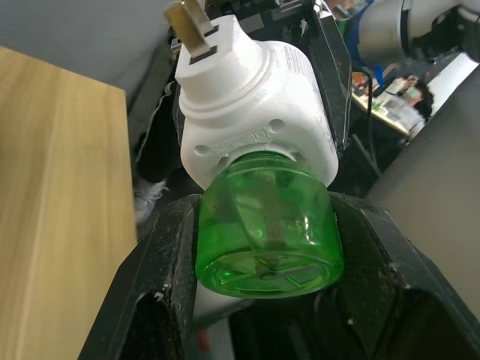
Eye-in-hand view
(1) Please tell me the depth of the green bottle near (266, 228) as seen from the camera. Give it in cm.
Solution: approximately 7.3 centimetres
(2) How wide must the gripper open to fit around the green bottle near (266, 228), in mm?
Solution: approximately 38 millimetres
